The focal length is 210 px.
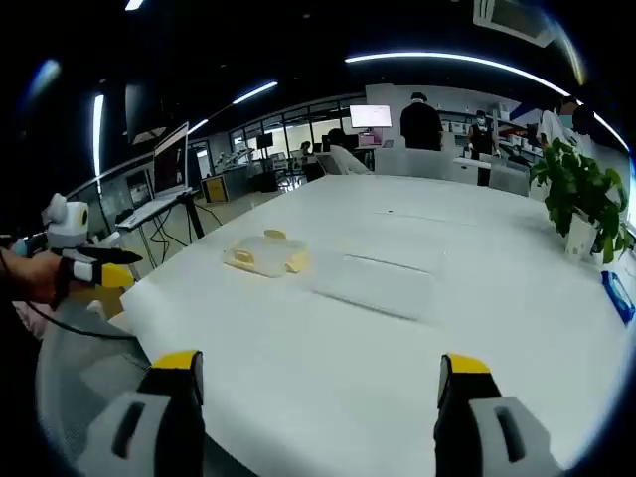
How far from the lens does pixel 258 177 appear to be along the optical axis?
4.657 m

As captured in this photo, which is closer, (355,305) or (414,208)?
(355,305)

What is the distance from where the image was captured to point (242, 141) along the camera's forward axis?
507.7cm

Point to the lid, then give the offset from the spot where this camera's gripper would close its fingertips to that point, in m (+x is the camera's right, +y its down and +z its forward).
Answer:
(379, 286), offset (0.077, -0.008, 0.175)

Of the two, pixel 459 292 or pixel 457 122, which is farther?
pixel 457 122

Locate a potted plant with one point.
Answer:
(581, 194)

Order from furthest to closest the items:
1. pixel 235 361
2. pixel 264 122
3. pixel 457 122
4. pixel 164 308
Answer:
pixel 264 122 → pixel 457 122 → pixel 164 308 → pixel 235 361

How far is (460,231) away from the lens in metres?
0.430

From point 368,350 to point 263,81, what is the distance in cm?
480.2

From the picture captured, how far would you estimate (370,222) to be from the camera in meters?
0.524

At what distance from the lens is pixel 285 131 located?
187.47 inches

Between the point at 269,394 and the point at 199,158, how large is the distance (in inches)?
251.70

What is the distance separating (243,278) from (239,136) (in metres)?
6.316

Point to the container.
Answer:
[267, 253]

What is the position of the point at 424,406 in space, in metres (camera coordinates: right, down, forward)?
(0.096, 0.140, 0.138)

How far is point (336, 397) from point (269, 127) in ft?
20.043

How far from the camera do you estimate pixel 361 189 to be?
86.3 cm

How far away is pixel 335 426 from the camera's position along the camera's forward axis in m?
0.138

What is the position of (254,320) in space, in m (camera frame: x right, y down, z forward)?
(-0.089, 0.089, 0.268)

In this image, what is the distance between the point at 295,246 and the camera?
42.1cm
